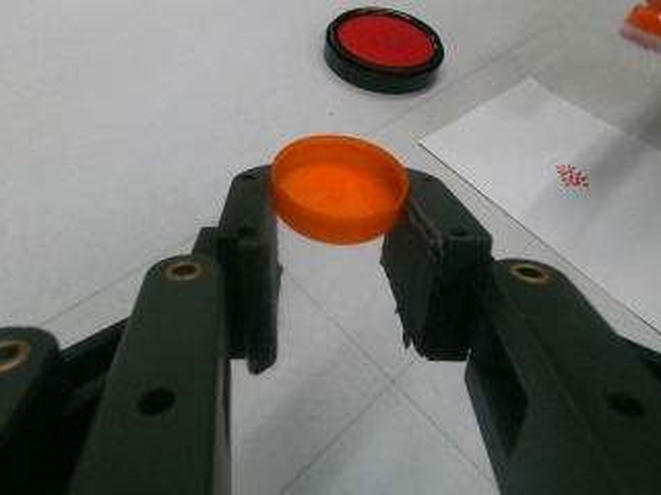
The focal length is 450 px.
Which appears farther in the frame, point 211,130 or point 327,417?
point 211,130

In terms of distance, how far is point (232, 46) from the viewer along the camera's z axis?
25.6cm

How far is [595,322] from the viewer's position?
65 mm

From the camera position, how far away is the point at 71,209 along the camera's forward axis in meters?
0.175

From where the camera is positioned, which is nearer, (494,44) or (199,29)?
(199,29)

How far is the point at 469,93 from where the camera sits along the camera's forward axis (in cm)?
26.2

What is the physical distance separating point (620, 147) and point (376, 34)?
14.8 centimetres

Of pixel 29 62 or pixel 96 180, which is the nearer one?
pixel 96 180

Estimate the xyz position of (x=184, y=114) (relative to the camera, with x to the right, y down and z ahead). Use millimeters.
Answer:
(-72, -66, 217)

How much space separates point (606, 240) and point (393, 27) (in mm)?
166

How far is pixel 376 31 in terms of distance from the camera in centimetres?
26.5

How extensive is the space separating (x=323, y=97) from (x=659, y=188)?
17.8 cm

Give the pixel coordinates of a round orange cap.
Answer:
[339, 188]

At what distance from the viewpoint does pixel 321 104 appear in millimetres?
237

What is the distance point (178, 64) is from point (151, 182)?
0.289 ft

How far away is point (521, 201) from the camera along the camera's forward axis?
217 mm

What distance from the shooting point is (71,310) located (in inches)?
5.94

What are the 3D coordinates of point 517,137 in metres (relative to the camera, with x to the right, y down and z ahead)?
(0.099, -0.059, 0.245)
